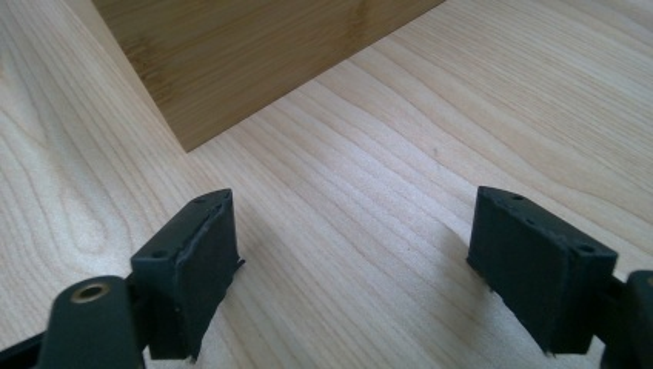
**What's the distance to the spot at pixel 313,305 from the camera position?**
I'd say 9.5 centimeters.

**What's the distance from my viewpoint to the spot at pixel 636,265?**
10.1 centimeters or so.

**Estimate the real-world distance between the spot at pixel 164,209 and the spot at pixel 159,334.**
About 5.8 centimeters.

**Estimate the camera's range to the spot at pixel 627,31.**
I'd say 15.6 centimeters.

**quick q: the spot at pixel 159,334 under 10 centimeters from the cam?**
yes

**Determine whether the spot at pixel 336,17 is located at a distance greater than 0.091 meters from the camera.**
yes

